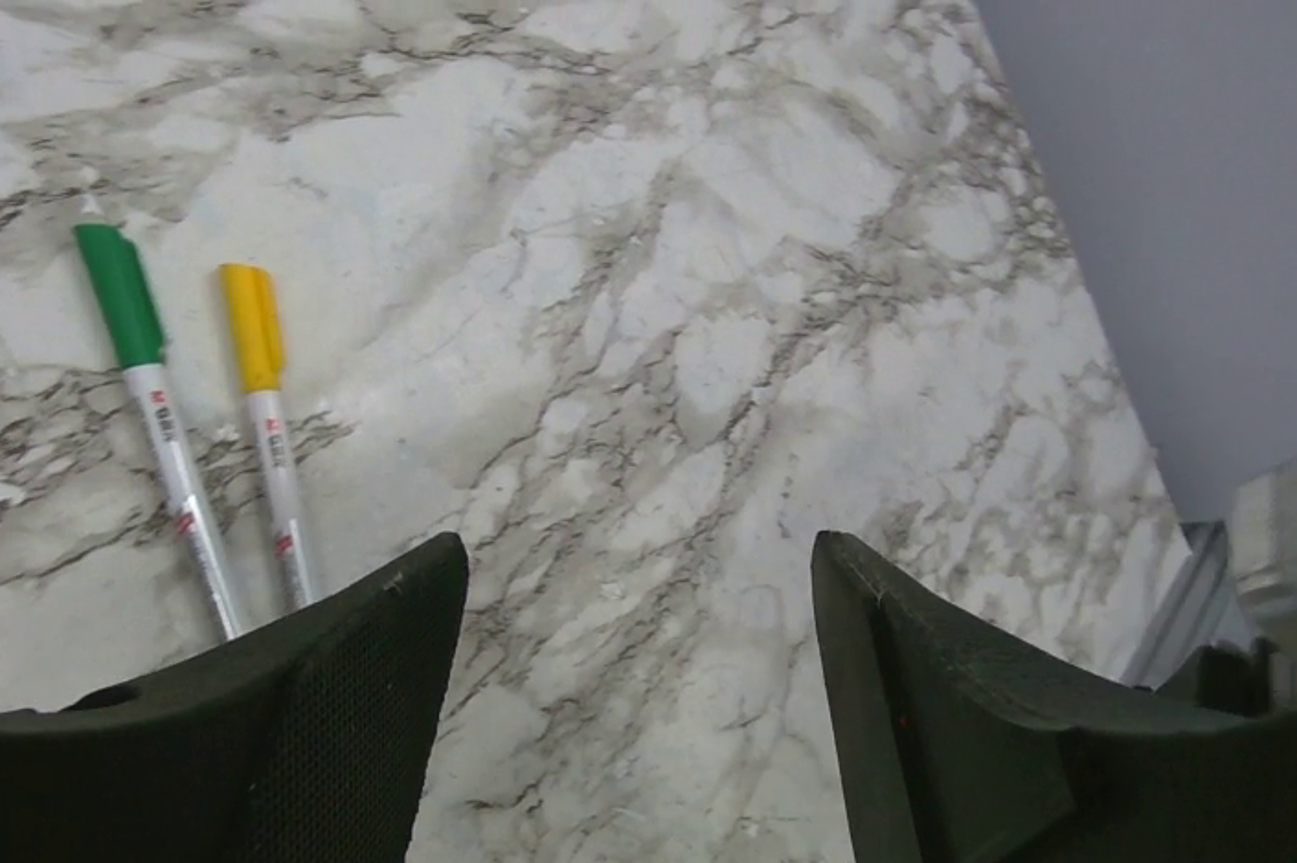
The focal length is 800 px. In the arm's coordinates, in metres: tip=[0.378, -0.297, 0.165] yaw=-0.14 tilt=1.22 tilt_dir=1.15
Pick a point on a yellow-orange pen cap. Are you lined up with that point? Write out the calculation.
Yellow-orange pen cap: at (245, 280)
Going straight down, the gripper lands at: (385, 595)
Error right in the picture ~ -0.056 m
Error up in the picture ~ 0.093 m
Picture right, in the arm's axes = (cos(yaw), sin(yaw)) = (cos(-0.14), sin(-0.14)) = (0.990, -0.140)
Picture up, in the arm's axes = (-sin(yaw), cos(yaw)) = (0.140, 0.990)
Move = error right * picture right + error up * picture up = -0.056 * (0.990, -0.140) + 0.093 * (0.140, 0.990) = (-0.042, 0.100) m
Goal = tip + move = (0.378, -0.297) + (-0.042, 0.100) = (0.336, -0.197) m
Length of the move = sqrt((-0.042)**2 + 0.100**2) = 0.108 m
Lined up (within 0.02 m)? 0.108 >= 0.02, so no
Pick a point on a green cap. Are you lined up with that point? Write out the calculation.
Green cap: at (111, 256)
Going straight down, the gripper lands at: (385, 595)
Error right in the picture ~ -0.089 m
Error up in the picture ~ 0.090 m
Picture right, in the arm's axes = (cos(yaw), sin(yaw)) = (cos(-0.14), sin(-0.14)) = (0.990, -0.140)
Picture up, in the arm's axes = (-sin(yaw), cos(yaw)) = (0.140, 0.990)
Move = error right * picture right + error up * picture up = -0.089 * (0.990, -0.140) + 0.090 * (0.140, 0.990) = (-0.076, 0.102) m
Goal = tip + move = (0.378, -0.297) + (-0.076, 0.102) = (0.302, -0.195) m
Length of the move = sqrt((-0.076)**2 + 0.102**2) = 0.127 m
Lined up (within 0.02 m)? 0.127 >= 0.02, so no
